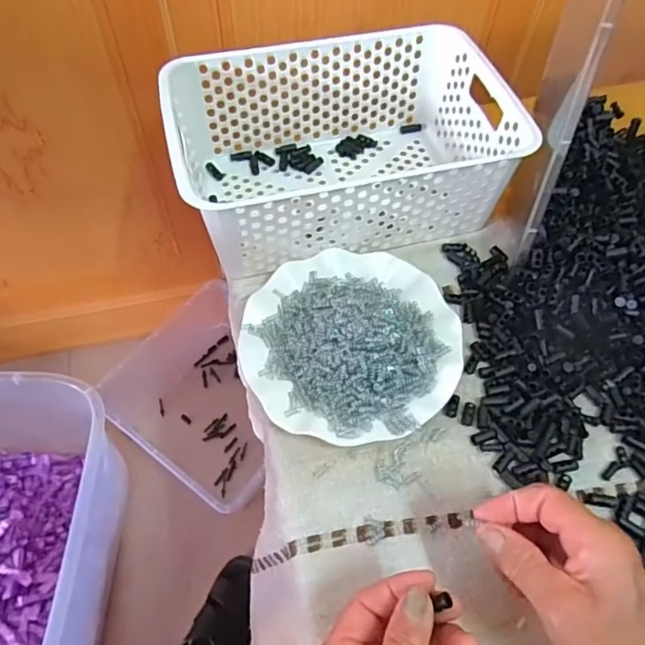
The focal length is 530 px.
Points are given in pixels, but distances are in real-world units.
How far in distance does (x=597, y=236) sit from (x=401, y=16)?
0.355 metres

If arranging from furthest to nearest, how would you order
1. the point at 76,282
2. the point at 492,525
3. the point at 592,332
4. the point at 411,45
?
the point at 76,282
the point at 411,45
the point at 592,332
the point at 492,525

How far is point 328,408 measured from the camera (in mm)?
415

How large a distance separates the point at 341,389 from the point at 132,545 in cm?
59.7

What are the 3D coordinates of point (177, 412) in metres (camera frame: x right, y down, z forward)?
(-0.260, 0.161, 0.955)

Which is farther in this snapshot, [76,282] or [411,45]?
[76,282]

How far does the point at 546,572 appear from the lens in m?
0.296

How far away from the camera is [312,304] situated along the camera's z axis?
456 millimetres

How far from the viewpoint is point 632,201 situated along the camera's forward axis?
50.3 cm

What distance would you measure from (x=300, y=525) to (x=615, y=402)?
0.902 feet

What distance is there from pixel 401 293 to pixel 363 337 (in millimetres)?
84

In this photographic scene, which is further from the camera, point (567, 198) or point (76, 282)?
point (76, 282)

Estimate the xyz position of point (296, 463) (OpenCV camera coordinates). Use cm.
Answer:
(-2.0, 10.9, 41.2)

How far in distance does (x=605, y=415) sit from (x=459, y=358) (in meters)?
0.126

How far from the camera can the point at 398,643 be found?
0.287 meters

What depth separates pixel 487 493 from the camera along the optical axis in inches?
15.81

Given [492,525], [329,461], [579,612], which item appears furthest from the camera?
[329,461]

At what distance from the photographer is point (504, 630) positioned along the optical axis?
1.175ft

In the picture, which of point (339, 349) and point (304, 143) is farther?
point (304, 143)

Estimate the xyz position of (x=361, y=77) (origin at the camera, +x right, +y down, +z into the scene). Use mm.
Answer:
(41, -259, 564)

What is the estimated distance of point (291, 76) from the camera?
544mm

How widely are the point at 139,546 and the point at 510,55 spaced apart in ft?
2.921

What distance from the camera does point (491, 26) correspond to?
2.168 ft
